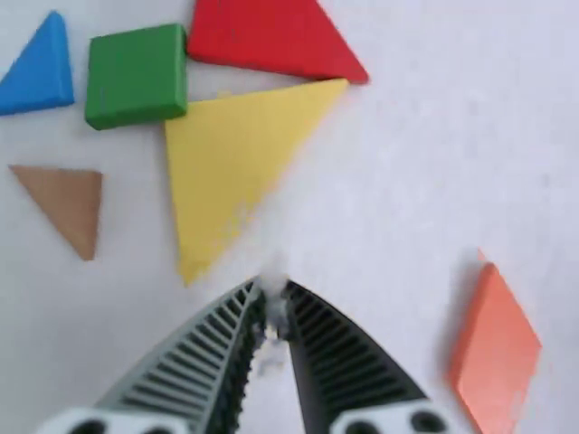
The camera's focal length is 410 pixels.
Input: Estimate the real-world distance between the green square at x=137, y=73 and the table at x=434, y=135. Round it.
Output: 11 cm
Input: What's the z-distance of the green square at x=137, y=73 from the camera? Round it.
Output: 14 cm
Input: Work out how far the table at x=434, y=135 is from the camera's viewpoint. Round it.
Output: 15 cm
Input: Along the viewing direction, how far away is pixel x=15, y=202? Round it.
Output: 16 cm
